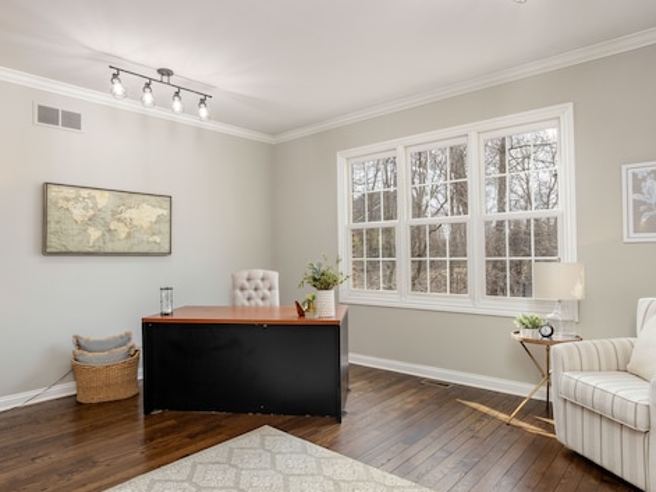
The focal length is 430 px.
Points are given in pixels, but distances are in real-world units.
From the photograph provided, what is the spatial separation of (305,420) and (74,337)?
219 cm

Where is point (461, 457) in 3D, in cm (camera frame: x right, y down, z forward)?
(81, 128, 260)

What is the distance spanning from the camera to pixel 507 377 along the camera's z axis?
12.3 ft

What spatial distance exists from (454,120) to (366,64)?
1067 millimetres

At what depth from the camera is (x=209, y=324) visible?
3.29 m

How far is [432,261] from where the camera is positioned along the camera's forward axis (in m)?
4.33

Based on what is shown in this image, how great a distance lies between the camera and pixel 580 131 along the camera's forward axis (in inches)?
135

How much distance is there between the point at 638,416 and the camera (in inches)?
84.2

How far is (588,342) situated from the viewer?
272 cm

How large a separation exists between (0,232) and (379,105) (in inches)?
143

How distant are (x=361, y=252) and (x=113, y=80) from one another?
9.49 feet

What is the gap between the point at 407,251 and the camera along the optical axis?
4.49 meters

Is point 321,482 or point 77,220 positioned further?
point 77,220

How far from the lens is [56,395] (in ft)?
12.3

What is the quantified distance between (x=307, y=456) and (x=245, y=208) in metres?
3.37

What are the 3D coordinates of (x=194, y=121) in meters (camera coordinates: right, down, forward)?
(-1.47, -1.36, 4.80)

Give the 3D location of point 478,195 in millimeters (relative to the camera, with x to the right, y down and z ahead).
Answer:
(1381, -459, 4001)

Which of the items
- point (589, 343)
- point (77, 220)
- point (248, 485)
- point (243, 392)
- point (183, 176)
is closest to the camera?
point (248, 485)

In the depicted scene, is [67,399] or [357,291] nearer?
[67,399]

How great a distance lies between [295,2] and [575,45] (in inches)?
84.8

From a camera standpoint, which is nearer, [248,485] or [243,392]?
[248,485]

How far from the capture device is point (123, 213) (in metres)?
4.18

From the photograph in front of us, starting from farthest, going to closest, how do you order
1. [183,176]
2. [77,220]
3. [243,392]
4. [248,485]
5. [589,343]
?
[183,176] > [77,220] > [243,392] > [589,343] > [248,485]
